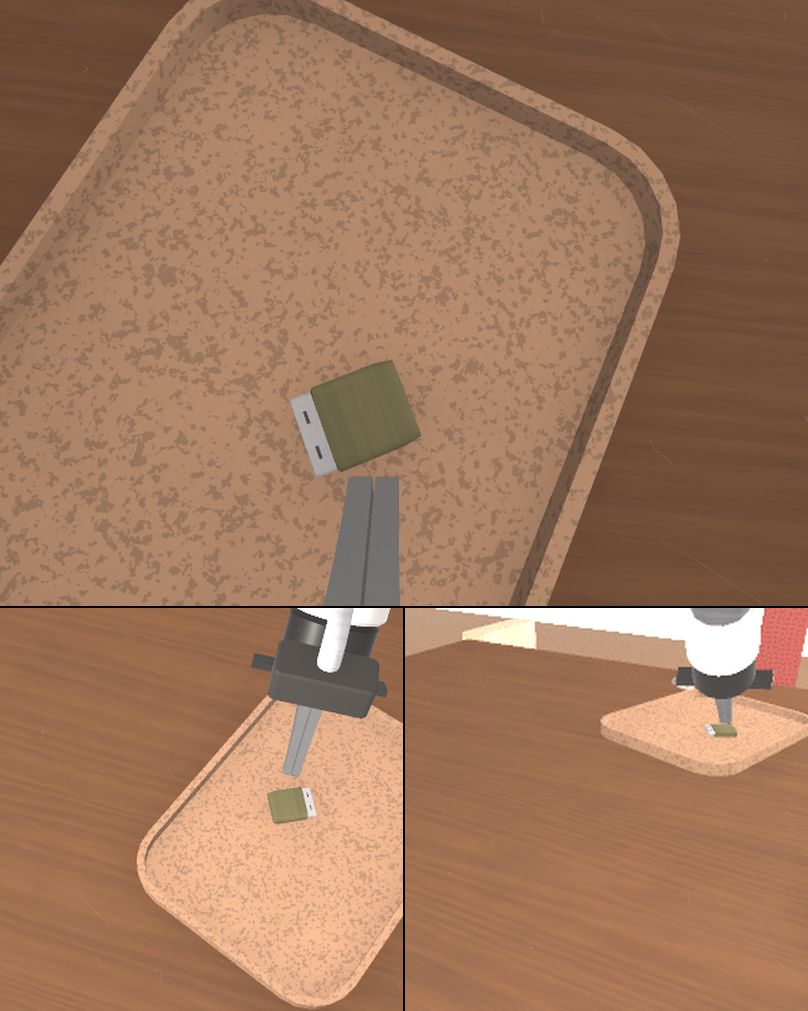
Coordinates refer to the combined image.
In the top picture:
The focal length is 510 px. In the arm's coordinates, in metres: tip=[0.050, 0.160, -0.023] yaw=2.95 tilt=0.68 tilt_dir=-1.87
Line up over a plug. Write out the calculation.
Plug: pixel (355, 418)
Spot straight below the gripper: (373, 474)
Gap right in the picture ~ -0.006 m
Gap up in the picture ~ 0.019 m
Picture right, in the arm's axes = (cos(yaw), sin(yaw)) = (cos(2.95), sin(2.95)) = (-0.982, 0.190)
Picture up, in the arm's axes = (-sin(yaw), cos(yaw)) = (-0.190, -0.982)
Move = gap right * picture right + gap up * picture up = -0.006 * (-0.982, 0.190) + 0.019 * (-0.190, -0.982) = (0.002, -0.020) m
Goal = tip + move = (0.050, 0.160) + (0.002, -0.020) = (0.052, 0.140) m
Length of the move = sqrt(0.002**2 + (-0.020)**2) = 0.02010 m
Lined up to begin with (within 0.02 m)? 0.02010 >= 0.02, so no
